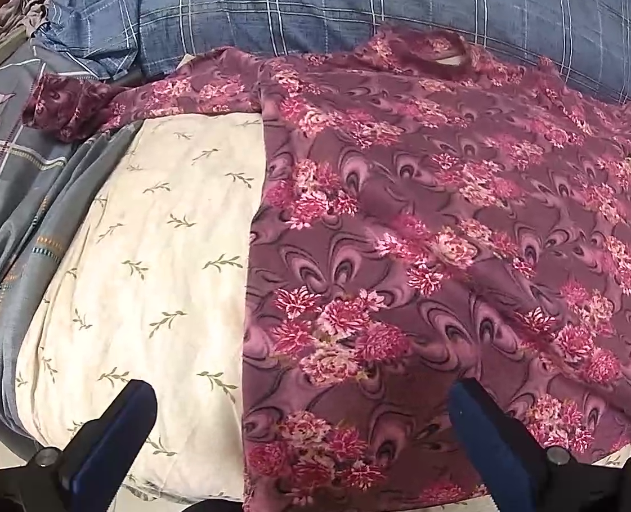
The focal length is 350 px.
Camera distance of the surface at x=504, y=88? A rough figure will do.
37 centimetres.
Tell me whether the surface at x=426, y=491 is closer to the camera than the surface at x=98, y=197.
Yep.
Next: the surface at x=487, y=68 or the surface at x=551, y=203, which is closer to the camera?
The surface at x=551, y=203.
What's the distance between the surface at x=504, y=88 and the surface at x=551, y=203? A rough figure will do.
22 centimetres.
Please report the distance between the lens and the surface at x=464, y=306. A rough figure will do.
20 centimetres.
